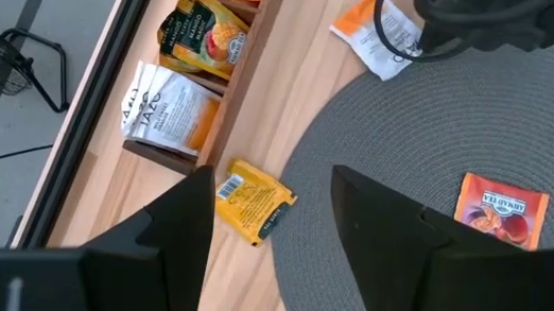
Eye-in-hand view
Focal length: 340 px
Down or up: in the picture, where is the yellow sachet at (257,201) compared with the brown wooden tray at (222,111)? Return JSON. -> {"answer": "down"}
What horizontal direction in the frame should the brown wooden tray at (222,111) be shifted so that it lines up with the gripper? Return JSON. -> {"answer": "right"}
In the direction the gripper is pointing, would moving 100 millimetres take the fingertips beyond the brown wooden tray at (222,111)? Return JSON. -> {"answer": false}
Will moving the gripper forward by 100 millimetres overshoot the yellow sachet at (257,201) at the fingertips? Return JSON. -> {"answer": false}
